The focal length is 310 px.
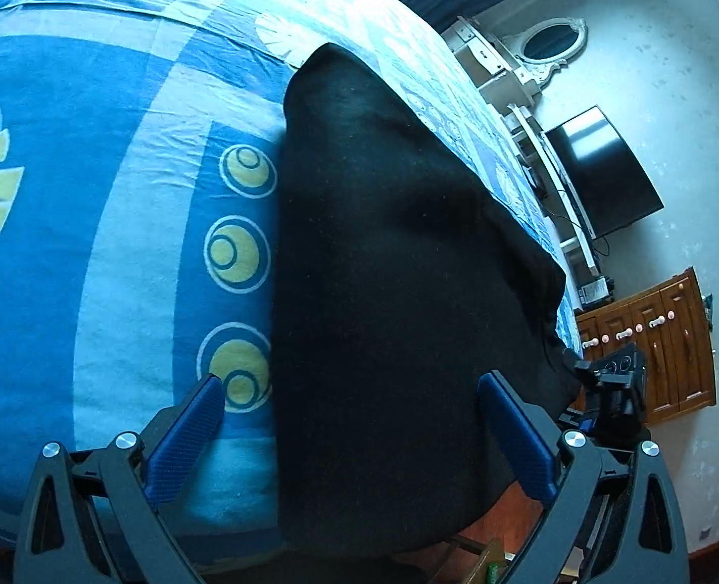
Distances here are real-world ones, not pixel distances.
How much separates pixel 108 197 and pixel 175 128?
0.06 m

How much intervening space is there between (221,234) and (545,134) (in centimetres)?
228.4

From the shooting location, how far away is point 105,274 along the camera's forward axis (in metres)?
0.09

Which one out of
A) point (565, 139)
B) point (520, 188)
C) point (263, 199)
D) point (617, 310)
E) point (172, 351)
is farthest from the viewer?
point (565, 139)

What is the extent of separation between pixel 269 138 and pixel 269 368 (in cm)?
13.0

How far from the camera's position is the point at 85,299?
7.8 centimetres

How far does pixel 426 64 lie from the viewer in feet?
1.79

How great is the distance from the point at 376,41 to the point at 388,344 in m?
0.51

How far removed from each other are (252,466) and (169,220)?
0.344ft

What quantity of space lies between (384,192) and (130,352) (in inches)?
4.97

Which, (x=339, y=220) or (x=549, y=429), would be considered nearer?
(x=549, y=429)

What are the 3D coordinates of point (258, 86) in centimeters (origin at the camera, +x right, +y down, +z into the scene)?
(-6.8, -14.1, 17.2)

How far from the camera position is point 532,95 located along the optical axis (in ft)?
6.12

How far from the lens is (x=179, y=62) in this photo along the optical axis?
131 mm

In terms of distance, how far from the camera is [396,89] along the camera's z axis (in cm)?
33.9

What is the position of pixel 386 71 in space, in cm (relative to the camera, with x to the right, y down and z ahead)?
(3.9, -30.0, 34.9)

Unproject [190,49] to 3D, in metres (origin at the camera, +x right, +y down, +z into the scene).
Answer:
(-0.113, -0.165, 0.140)

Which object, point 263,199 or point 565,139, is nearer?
point 263,199

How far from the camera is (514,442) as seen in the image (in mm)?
87

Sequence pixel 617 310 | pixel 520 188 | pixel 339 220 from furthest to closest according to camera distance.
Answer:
1. pixel 617 310
2. pixel 520 188
3. pixel 339 220

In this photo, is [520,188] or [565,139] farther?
[565,139]

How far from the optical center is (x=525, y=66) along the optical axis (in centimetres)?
185.9

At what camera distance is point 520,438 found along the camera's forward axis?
0.272 feet
